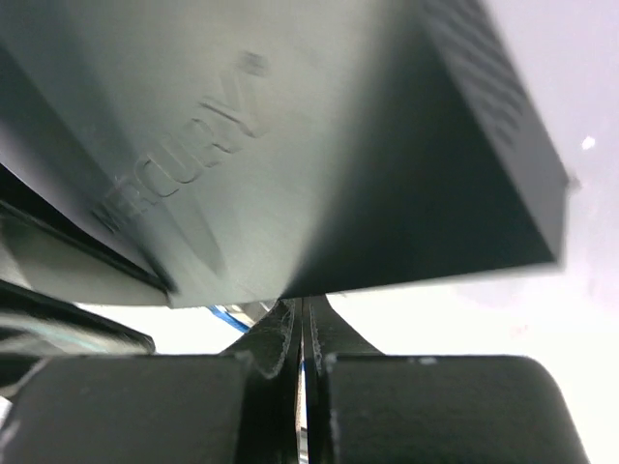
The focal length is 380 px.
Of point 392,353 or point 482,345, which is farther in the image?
point 392,353

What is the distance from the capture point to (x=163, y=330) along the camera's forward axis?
1.024ft

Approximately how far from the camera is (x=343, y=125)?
0.072 meters

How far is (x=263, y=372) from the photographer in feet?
0.134

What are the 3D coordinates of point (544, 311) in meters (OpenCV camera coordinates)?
(0.066, 0.022, 0.104)

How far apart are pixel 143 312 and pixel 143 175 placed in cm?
23.1

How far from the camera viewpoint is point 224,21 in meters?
0.065

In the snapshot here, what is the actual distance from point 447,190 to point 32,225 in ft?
0.446

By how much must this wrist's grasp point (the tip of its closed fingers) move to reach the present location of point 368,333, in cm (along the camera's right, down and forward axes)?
(2.7, 2.1, 1.0)

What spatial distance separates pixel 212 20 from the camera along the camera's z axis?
65mm

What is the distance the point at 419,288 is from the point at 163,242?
0.087m

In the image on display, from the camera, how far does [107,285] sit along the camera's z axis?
0.503ft

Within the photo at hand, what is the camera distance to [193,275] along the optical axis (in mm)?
137

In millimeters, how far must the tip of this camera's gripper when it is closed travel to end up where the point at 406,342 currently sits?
47

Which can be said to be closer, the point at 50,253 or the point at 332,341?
the point at 332,341

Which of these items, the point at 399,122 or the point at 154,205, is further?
the point at 154,205

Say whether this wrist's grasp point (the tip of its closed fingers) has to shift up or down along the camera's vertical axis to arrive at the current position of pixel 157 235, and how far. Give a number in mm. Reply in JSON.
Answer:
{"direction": "up", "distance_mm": 20}

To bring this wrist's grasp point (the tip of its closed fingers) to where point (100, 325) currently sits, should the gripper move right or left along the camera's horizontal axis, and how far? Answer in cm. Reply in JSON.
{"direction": "left", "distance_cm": 6.9}

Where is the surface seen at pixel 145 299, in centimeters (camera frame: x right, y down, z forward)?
(-6.9, 2.8, 16.0)

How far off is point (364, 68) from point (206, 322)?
0.215 meters

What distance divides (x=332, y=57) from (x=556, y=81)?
39 millimetres

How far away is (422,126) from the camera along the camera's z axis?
6.7 centimetres

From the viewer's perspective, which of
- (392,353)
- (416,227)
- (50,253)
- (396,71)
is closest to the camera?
(396,71)

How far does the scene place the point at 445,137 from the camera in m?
0.067

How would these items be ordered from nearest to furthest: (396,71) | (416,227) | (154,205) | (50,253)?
(396,71) < (416,227) < (154,205) < (50,253)

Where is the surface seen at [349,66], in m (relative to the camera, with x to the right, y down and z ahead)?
(0.007, -0.028, 0.064)

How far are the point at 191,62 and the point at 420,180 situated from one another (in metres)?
0.050
